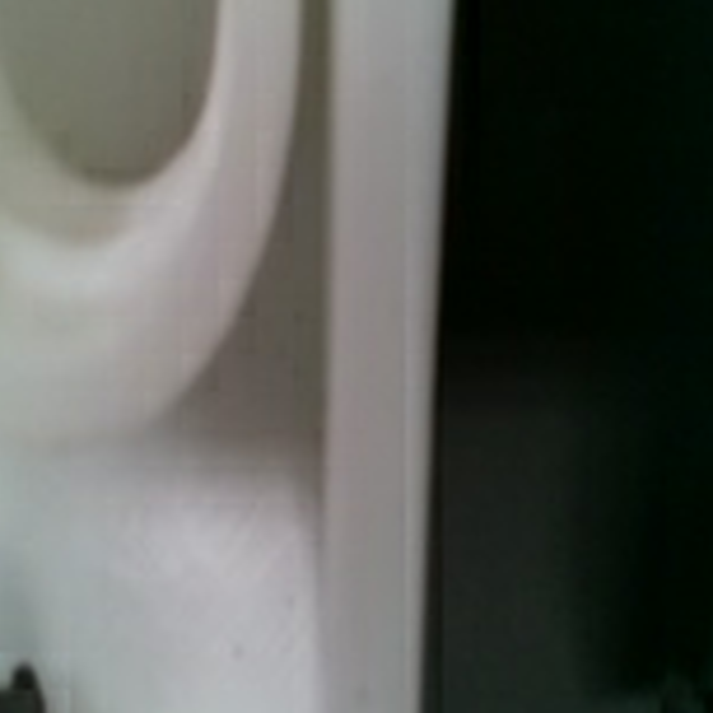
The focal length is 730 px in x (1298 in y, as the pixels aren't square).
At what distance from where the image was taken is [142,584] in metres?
0.082

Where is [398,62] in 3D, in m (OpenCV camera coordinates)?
(0.004, -0.017, 0.075)

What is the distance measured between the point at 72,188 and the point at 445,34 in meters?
0.039

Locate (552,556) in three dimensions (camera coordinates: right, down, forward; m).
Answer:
(0.023, 0.013, 0.090)

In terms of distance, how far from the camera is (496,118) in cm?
7.8

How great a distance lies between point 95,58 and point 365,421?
0.118 feet

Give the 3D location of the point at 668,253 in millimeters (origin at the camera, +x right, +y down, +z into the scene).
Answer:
(34, -6, 83)

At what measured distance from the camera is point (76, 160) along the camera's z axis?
0.074 metres

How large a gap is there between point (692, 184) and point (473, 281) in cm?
2.4

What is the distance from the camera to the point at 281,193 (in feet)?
0.251

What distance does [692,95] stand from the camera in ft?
0.261

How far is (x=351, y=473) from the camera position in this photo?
84mm

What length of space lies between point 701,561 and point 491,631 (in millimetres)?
25

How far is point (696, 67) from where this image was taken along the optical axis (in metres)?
0.079

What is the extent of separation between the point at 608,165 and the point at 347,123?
0.028m

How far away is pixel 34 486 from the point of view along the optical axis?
0.079m

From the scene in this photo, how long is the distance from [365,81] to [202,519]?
33mm

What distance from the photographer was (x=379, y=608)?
0.288ft
